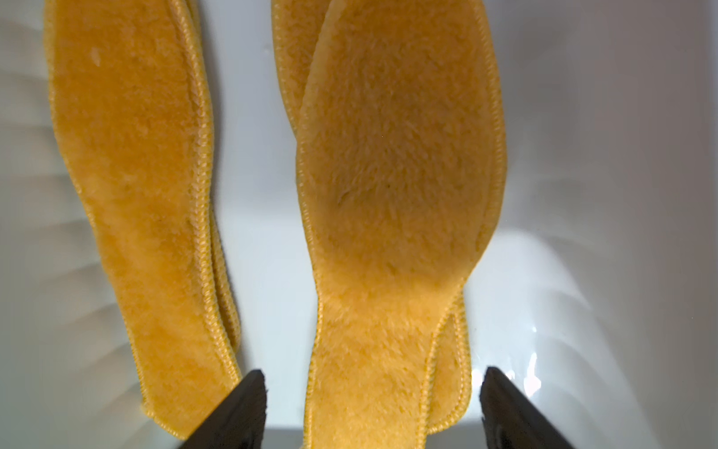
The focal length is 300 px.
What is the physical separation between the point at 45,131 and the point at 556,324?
0.256 meters

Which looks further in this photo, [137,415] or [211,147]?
[137,415]

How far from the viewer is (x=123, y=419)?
0.166 meters

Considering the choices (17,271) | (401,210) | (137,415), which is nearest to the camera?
(401,210)

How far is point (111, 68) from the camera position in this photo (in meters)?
0.138

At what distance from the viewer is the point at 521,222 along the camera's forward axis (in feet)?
0.434

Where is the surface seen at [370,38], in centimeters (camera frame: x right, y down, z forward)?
(0.4, -6.3, 10.6)

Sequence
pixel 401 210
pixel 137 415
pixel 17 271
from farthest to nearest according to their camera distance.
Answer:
pixel 137 415 → pixel 17 271 → pixel 401 210

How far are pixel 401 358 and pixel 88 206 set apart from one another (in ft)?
0.540

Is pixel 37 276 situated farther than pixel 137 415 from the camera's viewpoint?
No

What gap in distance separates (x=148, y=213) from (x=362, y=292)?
108 mm

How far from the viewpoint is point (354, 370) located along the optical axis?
136 millimetres

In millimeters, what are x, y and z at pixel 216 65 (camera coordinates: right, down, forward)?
(-68, -71, 145)

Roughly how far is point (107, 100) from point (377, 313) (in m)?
0.152

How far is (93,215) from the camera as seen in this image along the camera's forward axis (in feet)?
0.497

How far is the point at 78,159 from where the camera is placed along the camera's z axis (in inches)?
5.75

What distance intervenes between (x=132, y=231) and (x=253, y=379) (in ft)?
0.341

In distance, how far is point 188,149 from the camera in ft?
0.458

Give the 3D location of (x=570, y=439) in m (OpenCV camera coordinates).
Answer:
(0.104, 0.098, 0.145)

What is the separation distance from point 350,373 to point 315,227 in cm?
6.5

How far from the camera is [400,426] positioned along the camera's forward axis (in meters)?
0.140

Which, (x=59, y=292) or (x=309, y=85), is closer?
(x=309, y=85)

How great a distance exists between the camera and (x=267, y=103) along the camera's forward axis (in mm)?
143
